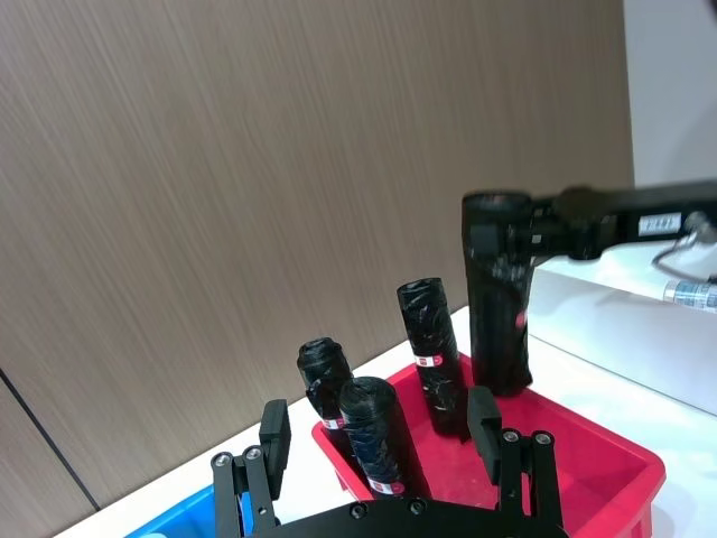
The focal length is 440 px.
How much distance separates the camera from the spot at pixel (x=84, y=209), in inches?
18.0 in
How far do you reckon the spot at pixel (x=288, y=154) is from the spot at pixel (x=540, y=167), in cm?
43.0 cm
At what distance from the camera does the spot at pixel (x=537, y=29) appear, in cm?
67.3 cm
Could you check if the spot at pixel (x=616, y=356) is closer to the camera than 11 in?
No
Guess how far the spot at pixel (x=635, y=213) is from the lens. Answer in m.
0.277 m
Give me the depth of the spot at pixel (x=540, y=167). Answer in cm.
72.8 cm
